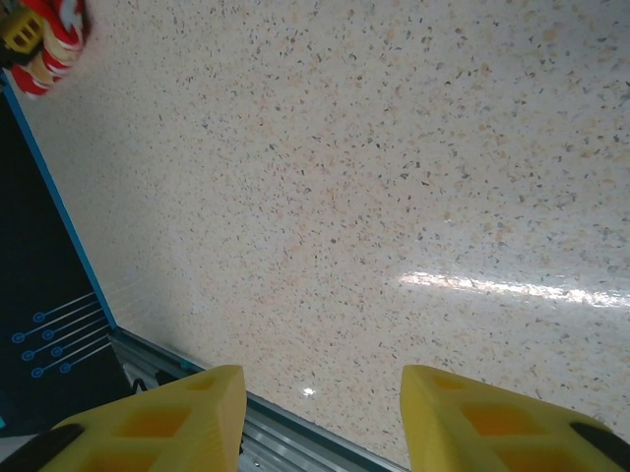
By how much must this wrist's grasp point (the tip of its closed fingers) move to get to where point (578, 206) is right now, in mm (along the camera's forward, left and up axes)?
(61, -104, 48)

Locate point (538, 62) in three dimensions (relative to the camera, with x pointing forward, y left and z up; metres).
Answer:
(0.144, -0.084, 0.067)

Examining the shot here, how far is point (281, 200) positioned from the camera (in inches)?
10.57

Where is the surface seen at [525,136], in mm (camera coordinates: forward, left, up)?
(156, -85, 42)

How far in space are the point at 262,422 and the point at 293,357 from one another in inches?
5.11

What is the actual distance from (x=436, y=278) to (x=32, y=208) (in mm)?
726

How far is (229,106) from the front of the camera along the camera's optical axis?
266 mm

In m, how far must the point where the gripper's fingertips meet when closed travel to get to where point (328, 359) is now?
0.221

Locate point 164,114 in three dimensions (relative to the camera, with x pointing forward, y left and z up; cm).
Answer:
(32.3, 12.8, 10.6)

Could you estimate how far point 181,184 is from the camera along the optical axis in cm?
35.0

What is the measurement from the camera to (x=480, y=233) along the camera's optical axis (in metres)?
0.185

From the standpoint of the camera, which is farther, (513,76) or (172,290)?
(172,290)

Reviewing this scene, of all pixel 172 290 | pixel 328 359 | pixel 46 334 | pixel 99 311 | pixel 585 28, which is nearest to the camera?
pixel 585 28

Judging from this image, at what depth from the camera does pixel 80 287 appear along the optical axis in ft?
2.379

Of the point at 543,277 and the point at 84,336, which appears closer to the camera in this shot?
the point at 543,277

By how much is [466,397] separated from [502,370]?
157 millimetres

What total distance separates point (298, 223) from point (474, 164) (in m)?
0.127

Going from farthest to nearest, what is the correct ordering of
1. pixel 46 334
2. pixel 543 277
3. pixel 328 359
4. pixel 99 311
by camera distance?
pixel 99 311
pixel 46 334
pixel 328 359
pixel 543 277

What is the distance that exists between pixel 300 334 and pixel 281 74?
0.198 meters

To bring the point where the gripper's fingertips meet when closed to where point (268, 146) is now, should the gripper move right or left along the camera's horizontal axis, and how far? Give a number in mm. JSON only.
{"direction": "left", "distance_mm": 33}

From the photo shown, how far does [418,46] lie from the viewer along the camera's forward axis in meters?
0.170

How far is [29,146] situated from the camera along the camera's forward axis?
25.78 inches

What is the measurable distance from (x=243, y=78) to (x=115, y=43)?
0.165m

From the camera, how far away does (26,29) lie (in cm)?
35.4

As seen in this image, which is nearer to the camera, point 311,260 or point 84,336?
point 311,260

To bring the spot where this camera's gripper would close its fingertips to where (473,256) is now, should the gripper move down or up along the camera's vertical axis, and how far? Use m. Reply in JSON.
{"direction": "up", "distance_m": 0.027}

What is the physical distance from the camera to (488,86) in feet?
0.517
